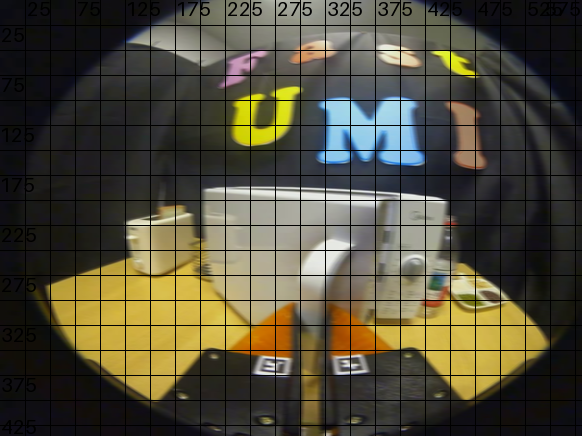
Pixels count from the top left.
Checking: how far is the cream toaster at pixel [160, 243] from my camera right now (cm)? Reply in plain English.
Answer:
It's about 44.2 centimetres away.
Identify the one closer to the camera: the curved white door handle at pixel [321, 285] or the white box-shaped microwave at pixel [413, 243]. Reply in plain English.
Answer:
That's the curved white door handle.
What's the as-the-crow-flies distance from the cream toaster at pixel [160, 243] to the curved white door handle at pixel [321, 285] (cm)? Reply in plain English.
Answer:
About 49.5 centimetres, straight-line.
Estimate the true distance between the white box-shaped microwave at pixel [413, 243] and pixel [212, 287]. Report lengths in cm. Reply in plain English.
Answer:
Best guess: 42.9 centimetres.
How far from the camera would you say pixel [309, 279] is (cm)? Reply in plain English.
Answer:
Estimated at 11.4 centimetres.
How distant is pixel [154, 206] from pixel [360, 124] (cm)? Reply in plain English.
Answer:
It comes to 104.2 centimetres.
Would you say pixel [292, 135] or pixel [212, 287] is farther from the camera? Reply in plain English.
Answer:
I think pixel [292, 135].
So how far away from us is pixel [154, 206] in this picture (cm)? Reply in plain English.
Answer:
The depth is 87.8 centimetres.
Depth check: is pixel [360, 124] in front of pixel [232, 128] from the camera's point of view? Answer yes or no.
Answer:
yes
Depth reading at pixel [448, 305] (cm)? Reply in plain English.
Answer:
Depth: 28.7 centimetres.
